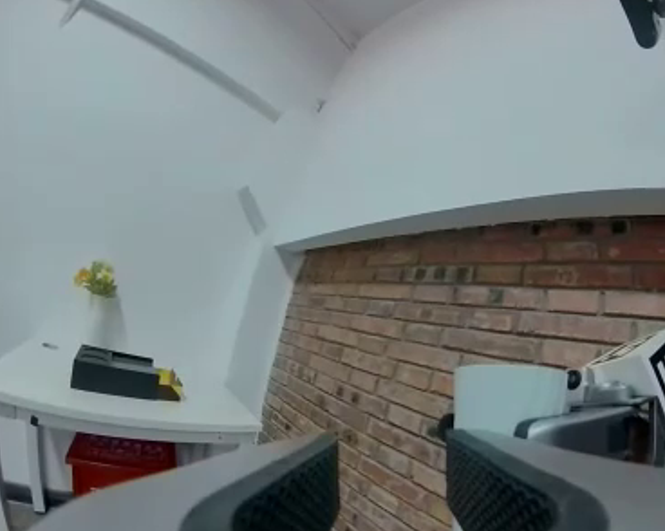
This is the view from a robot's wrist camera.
**Question:** What depth would a depth sensor at the camera report for the cup at column 506, row 409, in mm?
**Answer:** 108 mm

**Question:** How much distance separates the camera from point column 595, row 437, in mm?
**Answer:** 79 mm

**Question:** By what amount is point column 304, row 228 deeper than point column 618, row 363, in mm?
**Answer:** 996 mm

**Question:** Camera-to-point column 582, row 360 range, in mm?
**Answer:** 357 mm

**Question:** depth from camera for point column 412, row 69
Report lengths in mm.
**Answer:** 1008 mm

**Question:** Estimate the real-world distance between point column 595, row 437 and the cup at column 506, row 409. Report lengths in mm.
**Answer:** 51 mm

**Question:** Where along the depth axis is point column 273, row 407, counting from the camera, in mm?
**Answer:** 1105 mm

